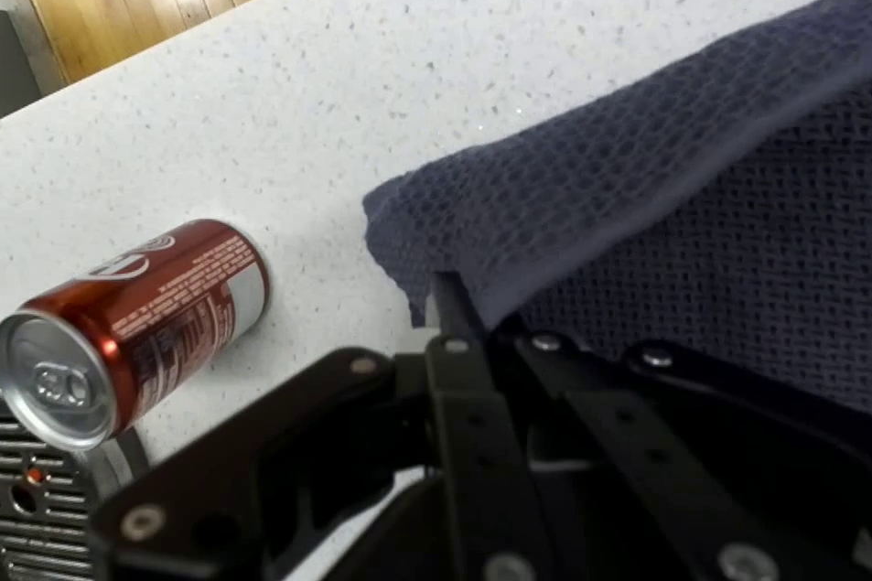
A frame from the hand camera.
longest side of the can at (145, 326): 11.2 cm
width of the can at (145, 326): 5.2 cm
